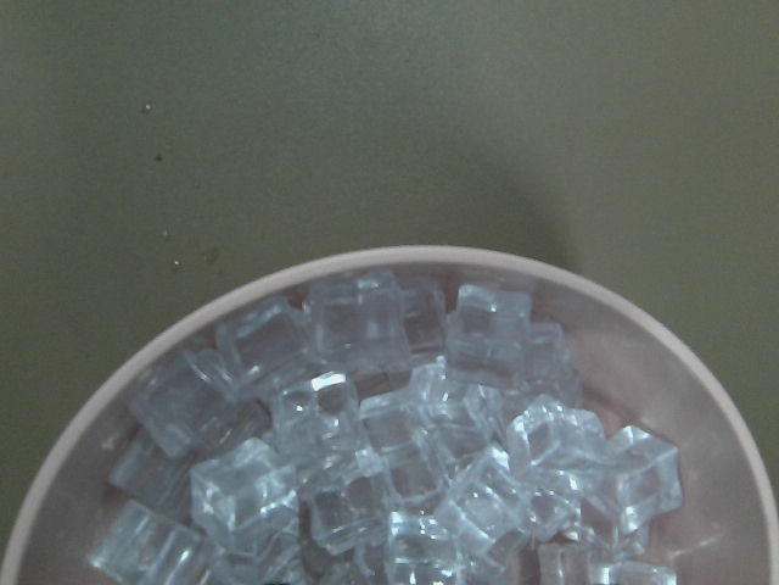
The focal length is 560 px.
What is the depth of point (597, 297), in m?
0.14
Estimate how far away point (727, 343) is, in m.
0.25
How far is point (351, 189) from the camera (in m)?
0.22
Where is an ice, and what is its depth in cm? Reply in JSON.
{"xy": [245, 496], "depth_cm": 17.1}
